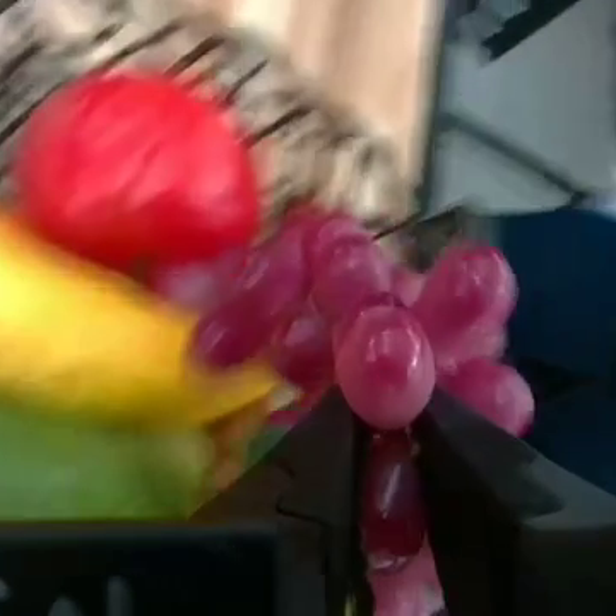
Measured side to side, is the apple larger than 3 cm? True or false? true
How far apart, point to point, are the purple grapes at (377, 343) and the apple at (137, 163)? 11.1 cm
Tell me the distance from the camera to the purple grapes. 8.2 cm
